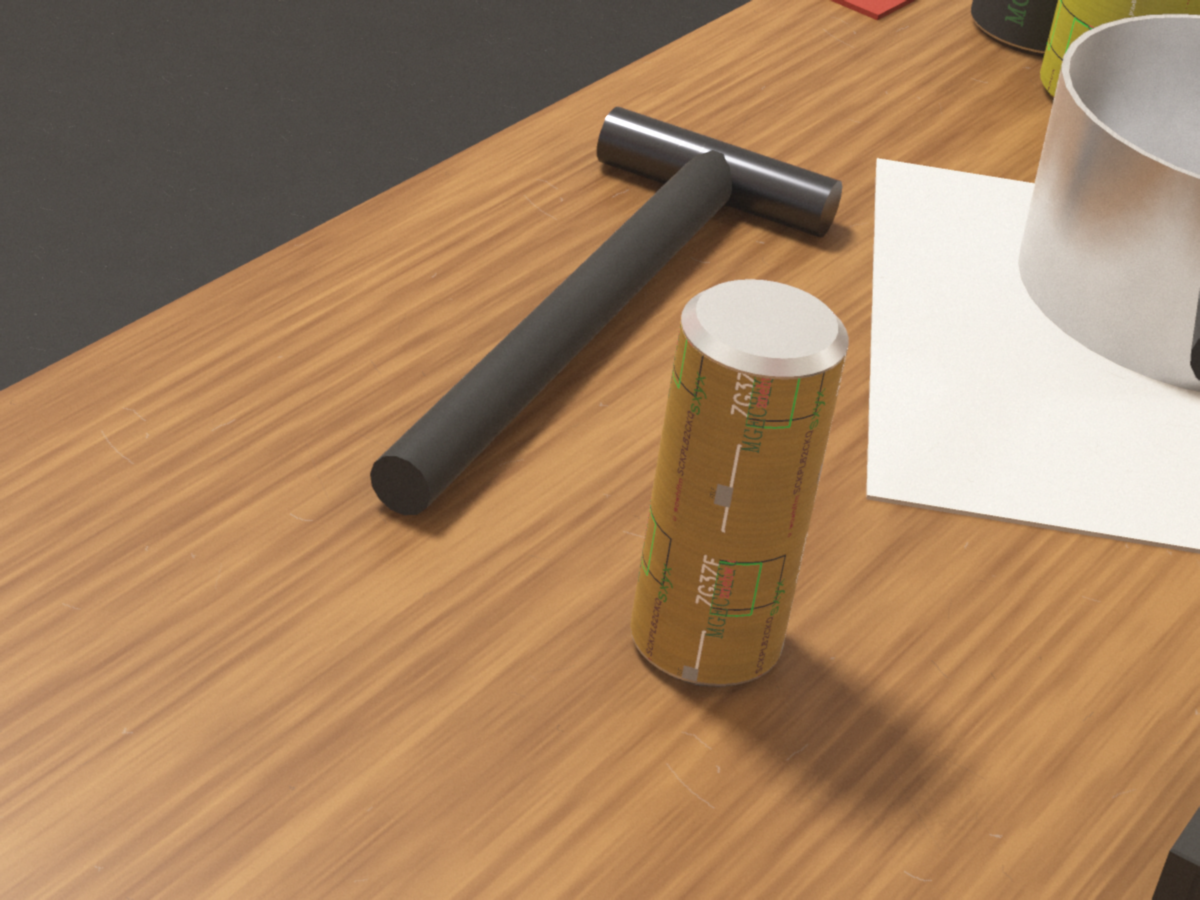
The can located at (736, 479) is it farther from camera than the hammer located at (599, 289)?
no
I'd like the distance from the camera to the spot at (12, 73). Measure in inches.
105.9
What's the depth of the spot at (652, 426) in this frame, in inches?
35.8
